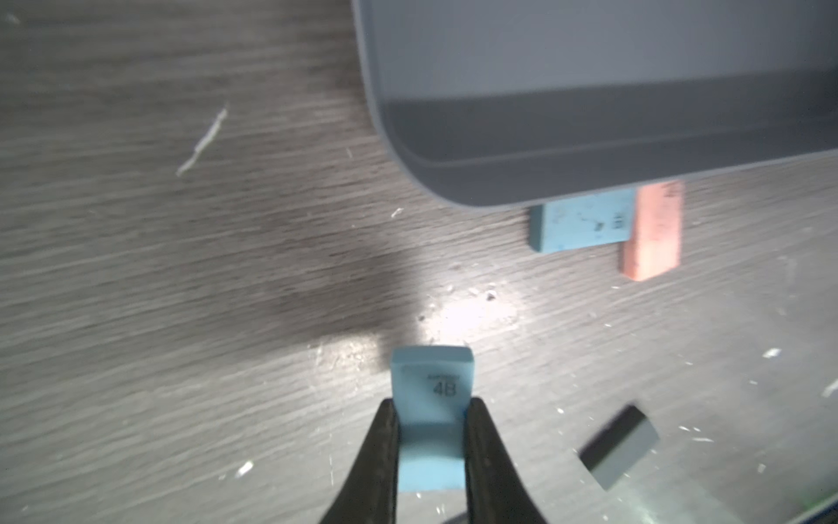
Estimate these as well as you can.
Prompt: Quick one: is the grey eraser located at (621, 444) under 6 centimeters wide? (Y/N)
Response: Y

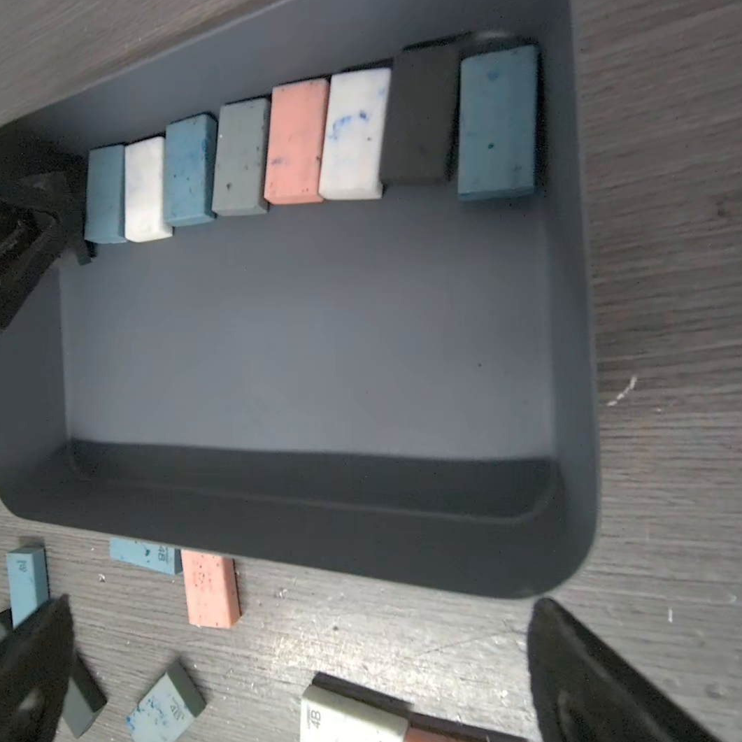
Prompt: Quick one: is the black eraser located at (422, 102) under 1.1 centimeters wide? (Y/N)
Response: N

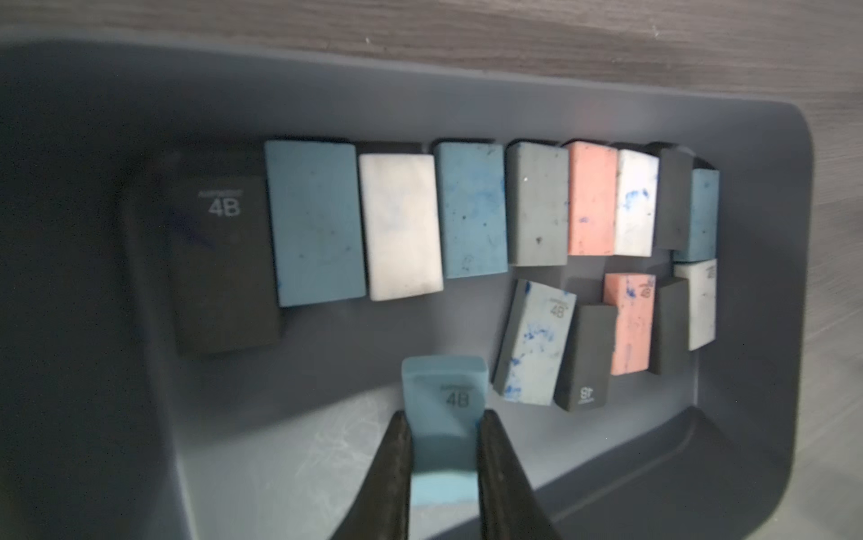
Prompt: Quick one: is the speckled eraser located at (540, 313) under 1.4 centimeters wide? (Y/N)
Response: N

